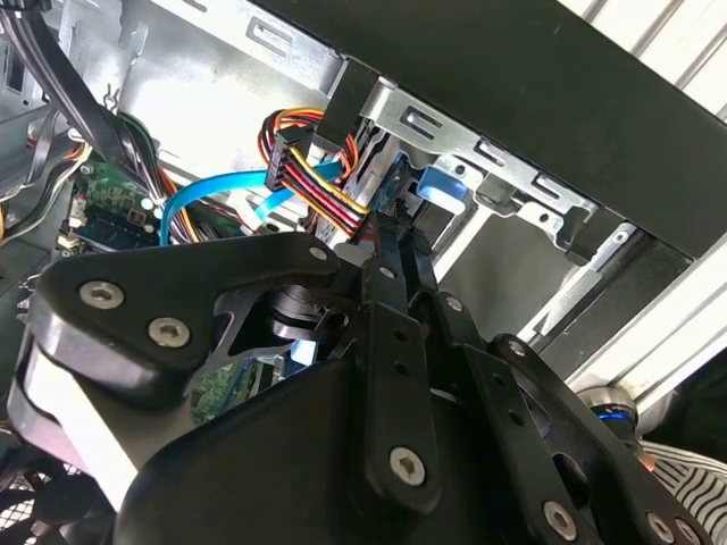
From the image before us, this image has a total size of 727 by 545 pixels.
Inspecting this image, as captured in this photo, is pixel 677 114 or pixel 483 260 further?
pixel 483 260

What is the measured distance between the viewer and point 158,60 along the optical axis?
27.5 centimetres

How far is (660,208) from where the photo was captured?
0.14 meters

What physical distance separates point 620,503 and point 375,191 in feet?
0.38

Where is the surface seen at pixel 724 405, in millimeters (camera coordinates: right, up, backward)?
(548, -205, -672)

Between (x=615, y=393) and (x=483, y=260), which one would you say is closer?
(x=483, y=260)

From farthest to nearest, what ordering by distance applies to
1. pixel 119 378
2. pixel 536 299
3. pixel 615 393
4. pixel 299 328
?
pixel 615 393 → pixel 536 299 → pixel 299 328 → pixel 119 378

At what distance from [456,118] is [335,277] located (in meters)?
0.06

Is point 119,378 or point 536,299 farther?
point 536,299

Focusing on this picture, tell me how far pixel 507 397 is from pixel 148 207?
27.9cm

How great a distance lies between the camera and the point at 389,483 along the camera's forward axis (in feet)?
0.20

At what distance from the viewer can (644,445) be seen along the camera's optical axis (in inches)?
27.81

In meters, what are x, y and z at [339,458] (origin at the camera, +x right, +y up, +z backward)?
(-0.003, -0.029, -0.068)

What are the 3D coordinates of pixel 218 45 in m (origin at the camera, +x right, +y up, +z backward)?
(-0.086, 0.136, -0.271)

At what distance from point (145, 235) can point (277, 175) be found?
0.648 feet

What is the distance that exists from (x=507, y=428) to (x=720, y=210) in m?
0.12

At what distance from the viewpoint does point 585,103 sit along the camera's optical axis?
12.2 centimetres

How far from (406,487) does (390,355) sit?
0.03m

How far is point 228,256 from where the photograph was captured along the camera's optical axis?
0.09 metres

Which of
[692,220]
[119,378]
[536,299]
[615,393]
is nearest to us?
[119,378]

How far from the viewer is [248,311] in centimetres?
9.8

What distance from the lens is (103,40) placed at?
8.44 inches

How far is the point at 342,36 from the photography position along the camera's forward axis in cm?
11.3
